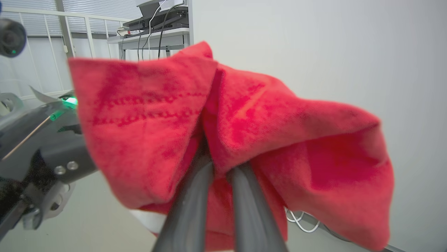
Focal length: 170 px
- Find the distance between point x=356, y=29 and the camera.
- It's 42.6 centimeters away.
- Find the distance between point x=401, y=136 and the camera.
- It's 42.8 centimeters away.
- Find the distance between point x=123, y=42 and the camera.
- It's 131.0 centimeters away.
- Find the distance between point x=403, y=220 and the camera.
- It's 47.3 centimeters away.
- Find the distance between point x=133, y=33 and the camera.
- It's 120.7 centimeters away.
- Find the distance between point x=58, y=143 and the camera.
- It's 8.6 centimeters away.
